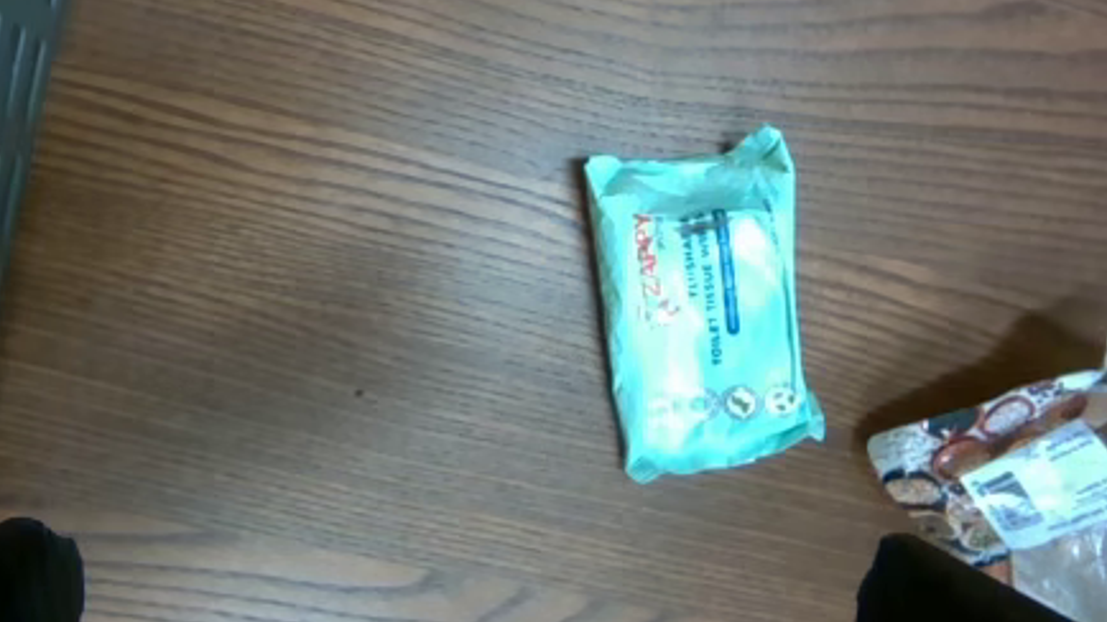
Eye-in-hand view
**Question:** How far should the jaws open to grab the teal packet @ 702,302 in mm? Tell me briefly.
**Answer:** Close to 72 millimeters.

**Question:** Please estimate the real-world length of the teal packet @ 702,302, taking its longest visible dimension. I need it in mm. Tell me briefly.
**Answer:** 121 millimeters end to end.

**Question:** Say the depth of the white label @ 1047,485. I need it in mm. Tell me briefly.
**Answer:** It's roughly 311 millimeters from the lens.

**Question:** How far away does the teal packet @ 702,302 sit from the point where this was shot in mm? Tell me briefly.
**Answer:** I'd estimate 308 millimeters.

